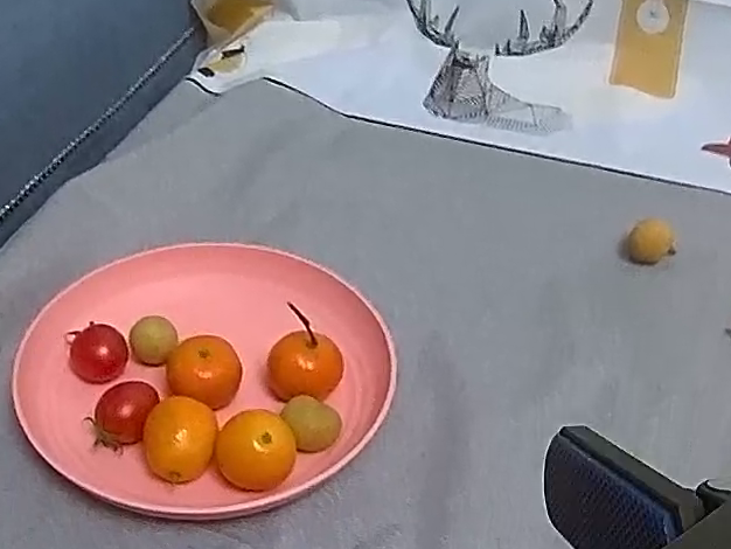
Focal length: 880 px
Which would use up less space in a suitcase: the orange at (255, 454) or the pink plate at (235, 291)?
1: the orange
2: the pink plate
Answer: 1
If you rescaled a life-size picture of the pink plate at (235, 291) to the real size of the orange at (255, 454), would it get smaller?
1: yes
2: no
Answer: 1
